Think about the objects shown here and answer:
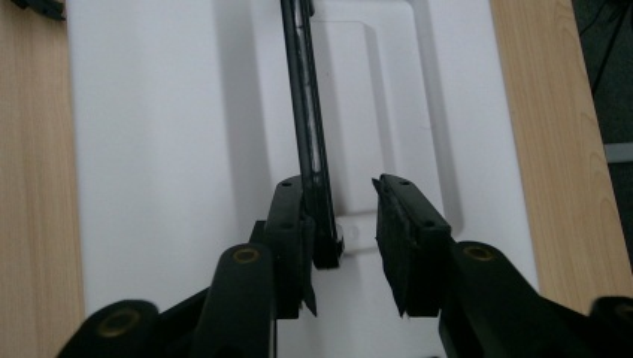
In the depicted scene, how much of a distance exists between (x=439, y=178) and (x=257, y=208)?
0.093m

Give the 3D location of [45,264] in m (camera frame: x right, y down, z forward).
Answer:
(-0.196, 0.062, 0.233)

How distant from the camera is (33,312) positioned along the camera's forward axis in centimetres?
22.8

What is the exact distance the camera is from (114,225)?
12.9cm

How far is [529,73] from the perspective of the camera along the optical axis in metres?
0.325

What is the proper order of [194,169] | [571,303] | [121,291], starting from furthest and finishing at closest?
[571,303]
[194,169]
[121,291]

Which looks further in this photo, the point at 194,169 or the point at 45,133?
the point at 45,133

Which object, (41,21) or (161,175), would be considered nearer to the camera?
(161,175)

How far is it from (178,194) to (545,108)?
0.353 metres

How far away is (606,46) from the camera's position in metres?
1.188

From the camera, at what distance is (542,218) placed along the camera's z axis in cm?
31.1

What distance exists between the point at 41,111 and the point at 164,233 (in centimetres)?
19.9

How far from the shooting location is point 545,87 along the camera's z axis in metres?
0.327

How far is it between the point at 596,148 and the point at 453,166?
0.274 m

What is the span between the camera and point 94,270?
0.402 feet

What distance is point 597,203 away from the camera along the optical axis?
0.324 meters

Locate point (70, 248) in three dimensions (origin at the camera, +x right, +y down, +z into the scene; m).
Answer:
(-0.181, 0.052, 0.238)

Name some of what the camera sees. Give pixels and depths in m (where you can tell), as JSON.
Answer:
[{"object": "lid", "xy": [150, 149], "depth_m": 0.141}, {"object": "thin black handle", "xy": [302, 97]}]
